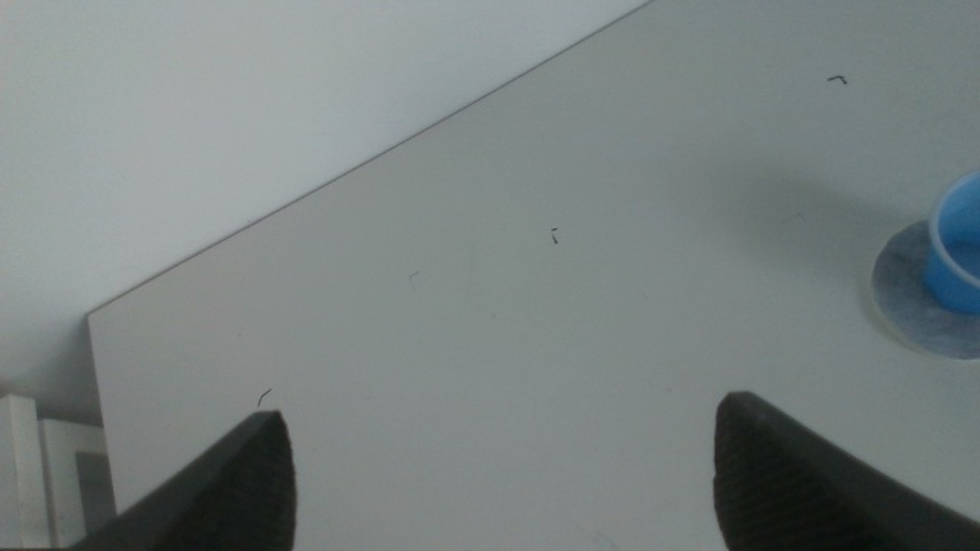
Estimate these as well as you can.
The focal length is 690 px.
1. Checking alignment with the cup @ (x=954, y=222): does the arm go left or right?
Right
2. Robot, how far forward along the gripper's axis is the cup @ (x=954, y=222) from your fingertips (centimeters)?
27 cm
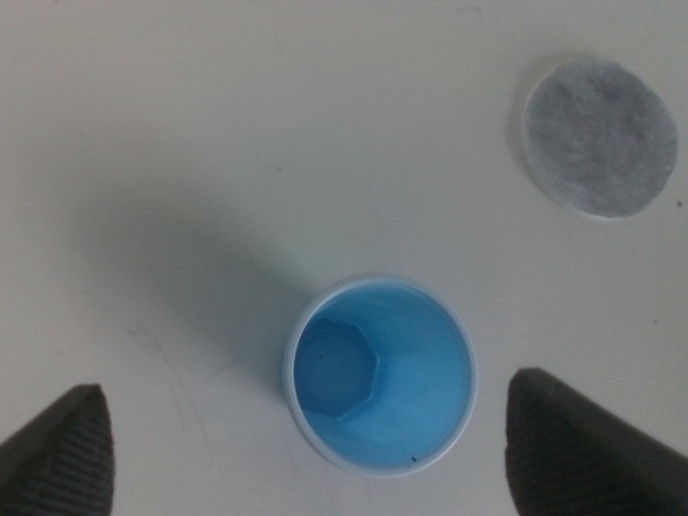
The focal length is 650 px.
3. Checking alignment with the cup @ (x=380, y=367): does the arm go left or right?
Right
4. Robot, how far forward along the gripper's axis is the cup @ (x=380, y=367) from your fingertips (centimeters)?
16 cm
